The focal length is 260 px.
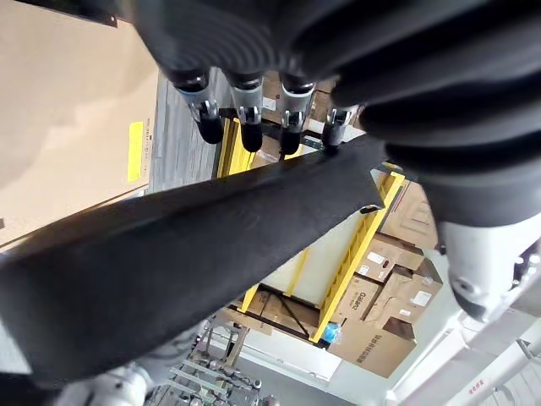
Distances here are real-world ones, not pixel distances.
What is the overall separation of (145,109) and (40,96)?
17.1 centimetres

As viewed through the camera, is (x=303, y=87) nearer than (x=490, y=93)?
No

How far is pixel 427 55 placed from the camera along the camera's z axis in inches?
2.74

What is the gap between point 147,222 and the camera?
91mm

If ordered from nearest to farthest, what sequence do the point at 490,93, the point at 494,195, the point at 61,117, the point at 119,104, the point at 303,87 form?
1. the point at 490,93
2. the point at 494,195
3. the point at 303,87
4. the point at 61,117
5. the point at 119,104

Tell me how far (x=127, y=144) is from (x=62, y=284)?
16.30 inches

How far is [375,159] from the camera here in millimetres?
199

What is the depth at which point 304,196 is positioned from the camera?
138 millimetres

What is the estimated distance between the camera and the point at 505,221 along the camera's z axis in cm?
10.4

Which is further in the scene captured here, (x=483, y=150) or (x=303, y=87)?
(x=303, y=87)

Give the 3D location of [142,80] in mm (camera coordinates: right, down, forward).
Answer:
(-200, -206, 399)

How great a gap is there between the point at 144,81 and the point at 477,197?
45.8cm

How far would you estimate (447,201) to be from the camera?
108 mm

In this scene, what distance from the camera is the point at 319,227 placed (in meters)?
0.15

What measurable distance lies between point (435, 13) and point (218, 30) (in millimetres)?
55

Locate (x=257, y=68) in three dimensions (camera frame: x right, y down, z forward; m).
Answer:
(-0.007, -0.055, 0.097)

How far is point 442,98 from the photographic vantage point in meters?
0.08

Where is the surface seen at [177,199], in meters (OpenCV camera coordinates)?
(-0.039, -0.007, 0.106)

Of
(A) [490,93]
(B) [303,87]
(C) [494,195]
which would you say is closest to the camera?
(A) [490,93]

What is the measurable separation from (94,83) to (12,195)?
160 mm

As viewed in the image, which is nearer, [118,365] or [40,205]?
[118,365]

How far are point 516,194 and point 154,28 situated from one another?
12.7 cm

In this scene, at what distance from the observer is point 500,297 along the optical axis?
0.15 meters
